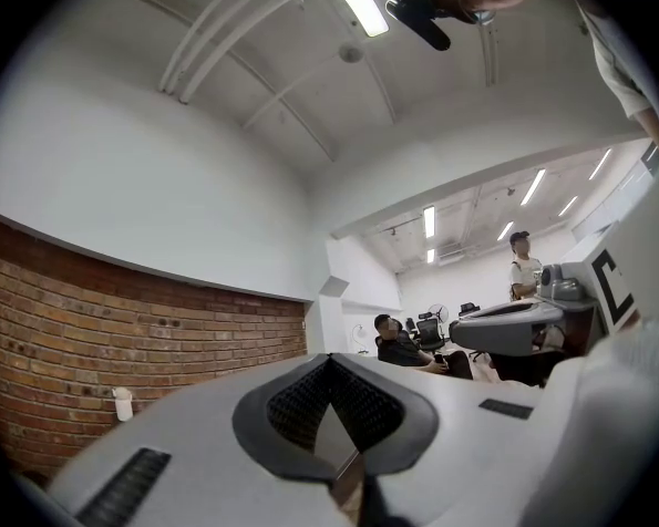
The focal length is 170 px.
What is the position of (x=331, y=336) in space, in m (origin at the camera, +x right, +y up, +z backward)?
(0.021, -0.686, -1.493)

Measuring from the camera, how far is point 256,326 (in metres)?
1.097

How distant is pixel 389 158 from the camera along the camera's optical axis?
164.8cm

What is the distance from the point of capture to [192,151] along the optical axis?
847mm

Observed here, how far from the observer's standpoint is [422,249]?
478.6 cm

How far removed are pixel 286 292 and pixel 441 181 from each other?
1.709 m

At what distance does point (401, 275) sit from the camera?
18.740 feet

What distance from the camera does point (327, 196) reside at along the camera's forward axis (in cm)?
198.8

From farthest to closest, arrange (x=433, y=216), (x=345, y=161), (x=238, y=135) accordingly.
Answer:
(x=433, y=216)
(x=345, y=161)
(x=238, y=135)

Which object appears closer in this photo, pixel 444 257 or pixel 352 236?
pixel 352 236

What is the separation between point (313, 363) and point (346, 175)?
2164mm

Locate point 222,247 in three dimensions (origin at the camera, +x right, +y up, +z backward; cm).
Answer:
(-66.0, 10.2, -92.3)

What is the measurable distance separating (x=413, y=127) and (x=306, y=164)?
143.9 centimetres

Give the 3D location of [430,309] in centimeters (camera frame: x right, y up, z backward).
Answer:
(327.2, -147.7, -482.8)

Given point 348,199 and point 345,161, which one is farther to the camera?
point 345,161

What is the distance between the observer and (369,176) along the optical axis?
1.731 meters

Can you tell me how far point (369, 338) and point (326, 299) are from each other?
115.3 cm

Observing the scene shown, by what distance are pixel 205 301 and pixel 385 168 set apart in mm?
2014

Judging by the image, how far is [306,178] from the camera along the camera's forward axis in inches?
89.31

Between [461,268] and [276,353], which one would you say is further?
[461,268]

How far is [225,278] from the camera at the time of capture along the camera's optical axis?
34.80 inches

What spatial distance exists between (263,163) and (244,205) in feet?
2.267

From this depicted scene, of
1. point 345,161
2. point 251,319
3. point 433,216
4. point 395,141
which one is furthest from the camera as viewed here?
point 433,216
